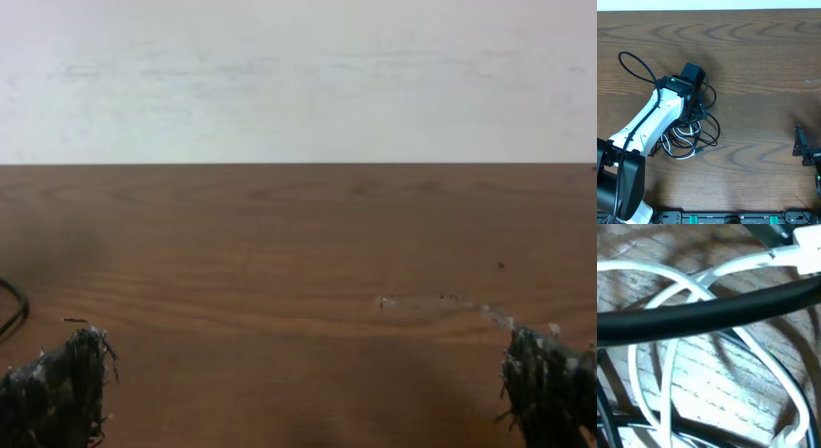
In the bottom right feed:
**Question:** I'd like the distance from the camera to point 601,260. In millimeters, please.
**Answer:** 146

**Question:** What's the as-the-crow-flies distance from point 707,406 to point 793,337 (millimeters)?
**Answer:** 42

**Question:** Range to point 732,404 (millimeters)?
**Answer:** 160

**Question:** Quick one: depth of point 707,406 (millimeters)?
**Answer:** 161

